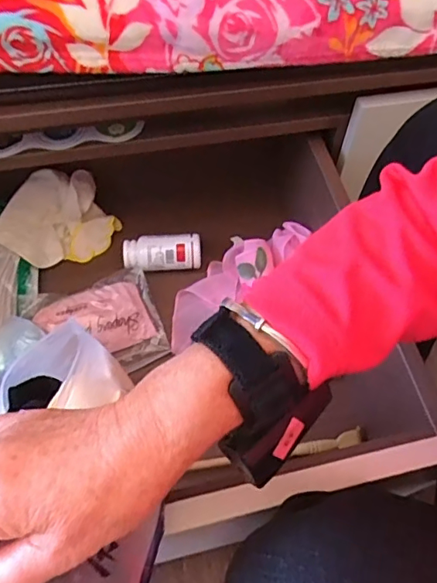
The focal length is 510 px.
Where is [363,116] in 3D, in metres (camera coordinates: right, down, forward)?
(0.164, -0.199, 0.553)

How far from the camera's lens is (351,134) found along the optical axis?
0.582m

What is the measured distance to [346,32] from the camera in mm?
452

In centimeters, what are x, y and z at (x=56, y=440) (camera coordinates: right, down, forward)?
(-7.5, 6.9, 24.6)

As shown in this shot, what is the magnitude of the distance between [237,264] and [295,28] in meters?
0.316

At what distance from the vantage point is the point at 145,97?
1.594 ft

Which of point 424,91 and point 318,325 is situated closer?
point 318,325

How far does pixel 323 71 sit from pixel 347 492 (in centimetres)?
38.4

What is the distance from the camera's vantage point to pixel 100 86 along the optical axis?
0.476 meters

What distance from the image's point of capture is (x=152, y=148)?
566 millimetres

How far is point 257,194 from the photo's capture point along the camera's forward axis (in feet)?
2.401

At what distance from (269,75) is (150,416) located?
369 millimetres

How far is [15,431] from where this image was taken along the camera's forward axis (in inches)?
10.02

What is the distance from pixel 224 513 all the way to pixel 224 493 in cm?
1.2

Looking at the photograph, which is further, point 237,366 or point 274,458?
point 274,458

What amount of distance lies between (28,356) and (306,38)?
0.365 metres

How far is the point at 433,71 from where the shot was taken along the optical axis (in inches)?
20.37

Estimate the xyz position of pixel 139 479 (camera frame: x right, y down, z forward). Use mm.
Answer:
(-35, 84, 237)

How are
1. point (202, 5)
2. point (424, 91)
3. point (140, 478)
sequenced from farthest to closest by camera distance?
point (424, 91)
point (202, 5)
point (140, 478)

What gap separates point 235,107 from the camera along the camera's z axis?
0.519 m

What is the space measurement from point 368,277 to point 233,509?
0.189 meters

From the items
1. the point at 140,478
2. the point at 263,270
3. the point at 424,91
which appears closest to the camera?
the point at 140,478
